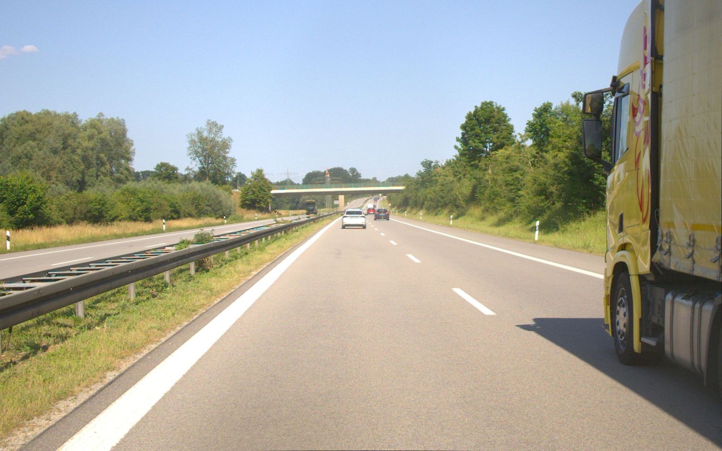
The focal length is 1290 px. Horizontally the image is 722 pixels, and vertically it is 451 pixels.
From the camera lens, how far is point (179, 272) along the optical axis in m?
24.5

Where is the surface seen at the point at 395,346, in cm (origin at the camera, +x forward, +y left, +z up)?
(1390, -39, -135)

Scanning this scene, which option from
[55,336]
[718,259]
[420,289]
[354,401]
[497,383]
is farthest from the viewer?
[420,289]

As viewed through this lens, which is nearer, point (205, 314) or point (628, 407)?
point (628, 407)

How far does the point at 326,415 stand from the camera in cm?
939

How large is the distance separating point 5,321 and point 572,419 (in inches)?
194

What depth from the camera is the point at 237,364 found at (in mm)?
12363

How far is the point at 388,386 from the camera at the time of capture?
432 inches

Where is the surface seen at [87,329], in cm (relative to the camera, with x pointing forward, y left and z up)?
(1524, 321, -127)

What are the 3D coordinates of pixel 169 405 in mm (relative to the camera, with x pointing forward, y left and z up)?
(9800, 1442, -1394)

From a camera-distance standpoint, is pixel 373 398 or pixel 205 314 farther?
pixel 205 314

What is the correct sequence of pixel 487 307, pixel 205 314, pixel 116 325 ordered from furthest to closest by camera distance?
pixel 487 307 → pixel 205 314 → pixel 116 325

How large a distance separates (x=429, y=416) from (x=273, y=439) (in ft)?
4.92

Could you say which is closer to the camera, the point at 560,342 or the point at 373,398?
the point at 373,398

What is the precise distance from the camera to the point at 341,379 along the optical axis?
1131 cm

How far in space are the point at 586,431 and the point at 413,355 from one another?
15.0 feet

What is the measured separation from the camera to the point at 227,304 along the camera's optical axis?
19.7 m

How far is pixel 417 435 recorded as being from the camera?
27.9ft

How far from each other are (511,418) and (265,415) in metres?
1.79

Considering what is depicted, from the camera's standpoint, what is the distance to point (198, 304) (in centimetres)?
1917

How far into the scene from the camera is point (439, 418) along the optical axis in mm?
9229

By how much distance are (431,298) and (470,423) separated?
474 inches

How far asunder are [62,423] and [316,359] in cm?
404
